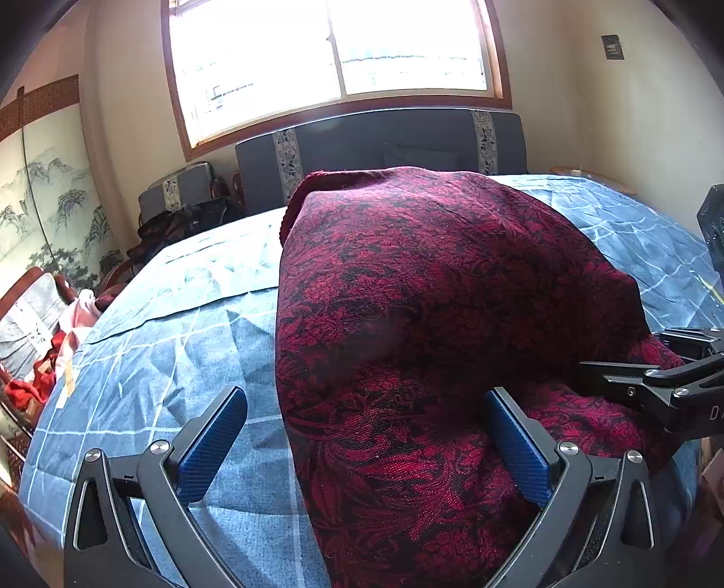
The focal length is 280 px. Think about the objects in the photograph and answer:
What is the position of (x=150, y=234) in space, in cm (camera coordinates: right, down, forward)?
(-114.5, -38.8, 113.9)

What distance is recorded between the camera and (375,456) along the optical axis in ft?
0.275

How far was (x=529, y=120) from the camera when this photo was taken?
50.28 inches

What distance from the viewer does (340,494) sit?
7.9 centimetres

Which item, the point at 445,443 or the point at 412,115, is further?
the point at 412,115

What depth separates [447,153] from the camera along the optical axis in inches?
47.26

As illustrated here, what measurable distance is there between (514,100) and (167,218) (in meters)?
2.110

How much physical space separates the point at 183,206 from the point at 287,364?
1.640 m

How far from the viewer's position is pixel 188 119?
118.3 centimetres

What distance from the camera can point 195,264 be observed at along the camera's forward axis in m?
0.446

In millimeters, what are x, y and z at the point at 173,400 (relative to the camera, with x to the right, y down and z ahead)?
(-170, 85, 196)

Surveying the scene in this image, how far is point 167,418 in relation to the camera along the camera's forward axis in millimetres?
180

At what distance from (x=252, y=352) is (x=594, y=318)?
266 mm

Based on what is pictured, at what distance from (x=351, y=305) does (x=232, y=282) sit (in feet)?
0.996

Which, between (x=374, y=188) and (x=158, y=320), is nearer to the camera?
(x=374, y=188)

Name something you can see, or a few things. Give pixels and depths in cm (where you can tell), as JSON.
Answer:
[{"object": "blue checked bedspread", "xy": [190, 353], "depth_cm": 24.7}, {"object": "grey headboard", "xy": [388, 144], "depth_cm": 120.6}, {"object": "window", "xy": [335, 49]}, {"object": "dark red garment", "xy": [434, 326], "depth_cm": 11.5}]

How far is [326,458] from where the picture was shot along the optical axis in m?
0.086

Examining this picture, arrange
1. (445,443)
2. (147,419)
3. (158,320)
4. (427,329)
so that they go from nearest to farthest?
(445,443) < (427,329) < (147,419) < (158,320)
